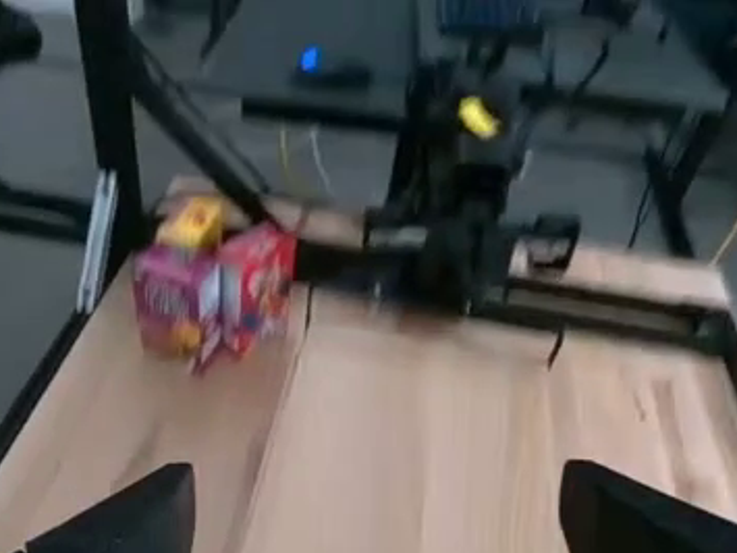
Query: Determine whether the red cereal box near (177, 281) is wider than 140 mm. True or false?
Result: false
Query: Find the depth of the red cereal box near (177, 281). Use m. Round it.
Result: 0.63
